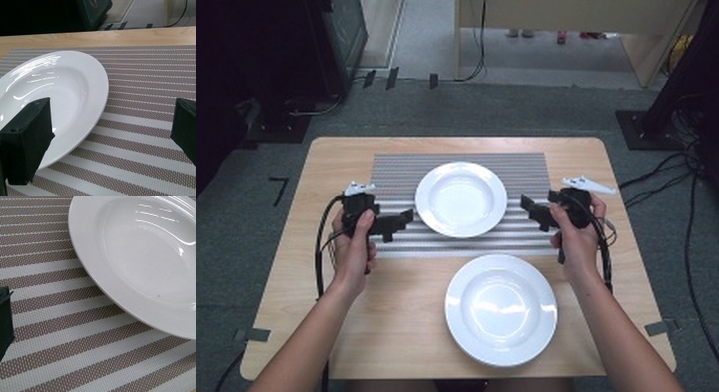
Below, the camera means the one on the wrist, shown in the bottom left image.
The camera sees the surface at (152, 262) at a depth of 25.6 cm.
Between the surface at (171, 281) and the surface at (20, 357), the one that lies farther from the camera is the surface at (171, 281).
The depth of the surface at (193, 318) is 20.1 cm.
The distance between the lens and the surface at (77, 225) is 20.1 cm.
The surface at (152, 262) and the surface at (193, 318) are 8.2 cm apart.
The camera's distance to the surface at (140, 269) comes out to 24.4 cm.
